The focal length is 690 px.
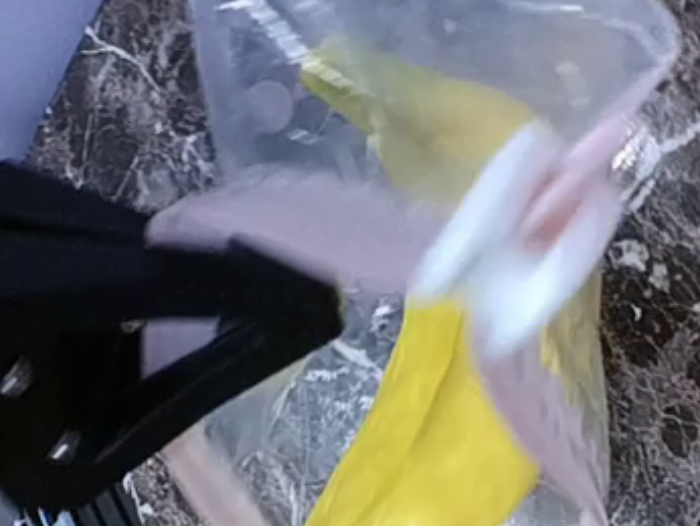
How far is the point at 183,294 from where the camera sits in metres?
0.119

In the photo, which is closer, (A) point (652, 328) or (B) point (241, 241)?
(B) point (241, 241)

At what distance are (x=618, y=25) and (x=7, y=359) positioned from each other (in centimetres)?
25.9

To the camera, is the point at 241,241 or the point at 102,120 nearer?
the point at 241,241

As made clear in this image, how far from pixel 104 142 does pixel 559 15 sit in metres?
0.364

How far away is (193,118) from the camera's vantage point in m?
0.441

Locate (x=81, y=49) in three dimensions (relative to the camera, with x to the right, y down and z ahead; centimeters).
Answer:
(-23.7, -19.2, 56.7)

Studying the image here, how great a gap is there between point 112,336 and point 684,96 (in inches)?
8.82

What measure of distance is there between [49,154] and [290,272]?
0.531m

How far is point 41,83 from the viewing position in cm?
61.6

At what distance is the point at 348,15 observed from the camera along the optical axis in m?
0.364

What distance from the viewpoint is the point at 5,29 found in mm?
563

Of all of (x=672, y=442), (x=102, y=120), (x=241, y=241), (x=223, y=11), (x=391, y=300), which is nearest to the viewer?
(x=241, y=241)

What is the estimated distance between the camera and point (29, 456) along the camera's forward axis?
0.127 meters

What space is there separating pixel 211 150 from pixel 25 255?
0.316 meters

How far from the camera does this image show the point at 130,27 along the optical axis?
0.517 meters

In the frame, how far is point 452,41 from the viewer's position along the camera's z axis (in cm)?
31.9

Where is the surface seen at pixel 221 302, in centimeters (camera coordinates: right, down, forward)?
(-2.3, 0.7, 12.1)

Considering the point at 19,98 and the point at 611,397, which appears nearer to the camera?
the point at 611,397

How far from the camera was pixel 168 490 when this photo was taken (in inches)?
16.13

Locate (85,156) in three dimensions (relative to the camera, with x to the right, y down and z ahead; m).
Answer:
(-0.213, -0.088, 0.531)

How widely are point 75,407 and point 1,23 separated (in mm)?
556

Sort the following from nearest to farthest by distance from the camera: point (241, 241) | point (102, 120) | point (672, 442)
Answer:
point (241, 241)
point (672, 442)
point (102, 120)
